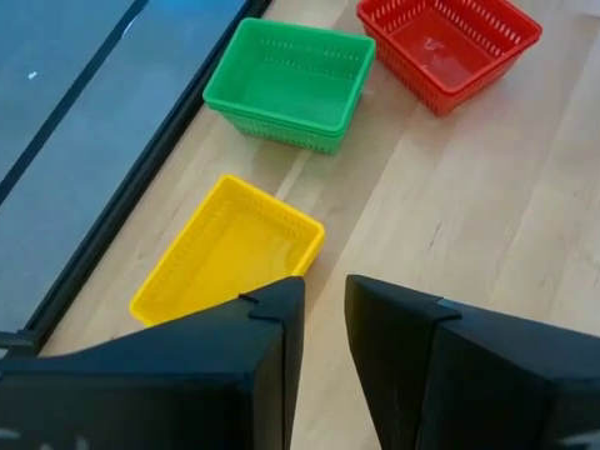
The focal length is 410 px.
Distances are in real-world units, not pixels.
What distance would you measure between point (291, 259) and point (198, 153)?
0.18 metres

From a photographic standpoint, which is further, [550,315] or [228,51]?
[228,51]

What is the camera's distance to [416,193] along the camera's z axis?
41.9 cm

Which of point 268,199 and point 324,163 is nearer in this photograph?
point 268,199

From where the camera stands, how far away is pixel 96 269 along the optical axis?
0.43 metres

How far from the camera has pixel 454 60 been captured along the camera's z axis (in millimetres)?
461

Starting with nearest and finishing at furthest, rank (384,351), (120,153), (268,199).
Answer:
(384,351) → (268,199) → (120,153)

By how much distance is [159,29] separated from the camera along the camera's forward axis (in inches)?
64.36

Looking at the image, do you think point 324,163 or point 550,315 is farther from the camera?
point 324,163

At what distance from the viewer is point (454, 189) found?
415 mm

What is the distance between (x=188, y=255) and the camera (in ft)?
1.21

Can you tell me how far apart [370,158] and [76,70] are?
1666 mm

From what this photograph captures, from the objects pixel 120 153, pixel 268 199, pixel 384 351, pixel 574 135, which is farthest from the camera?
pixel 120 153

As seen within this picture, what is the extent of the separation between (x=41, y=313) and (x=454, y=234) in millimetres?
427

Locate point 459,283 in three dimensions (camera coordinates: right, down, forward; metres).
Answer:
(0.148, 0.054, 0.380)

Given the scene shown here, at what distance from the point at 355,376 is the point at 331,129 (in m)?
0.23

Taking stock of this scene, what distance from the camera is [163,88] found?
149.5cm

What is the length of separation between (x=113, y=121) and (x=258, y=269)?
133.4cm

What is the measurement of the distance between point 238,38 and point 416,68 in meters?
0.19

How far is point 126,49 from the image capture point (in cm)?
162.5

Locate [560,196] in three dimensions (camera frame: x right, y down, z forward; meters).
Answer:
(0.252, -0.027, 0.398)

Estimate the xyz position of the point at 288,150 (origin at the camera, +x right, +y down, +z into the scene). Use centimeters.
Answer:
(-1.4, -8.4, 45.8)

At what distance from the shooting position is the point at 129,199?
1.476 ft
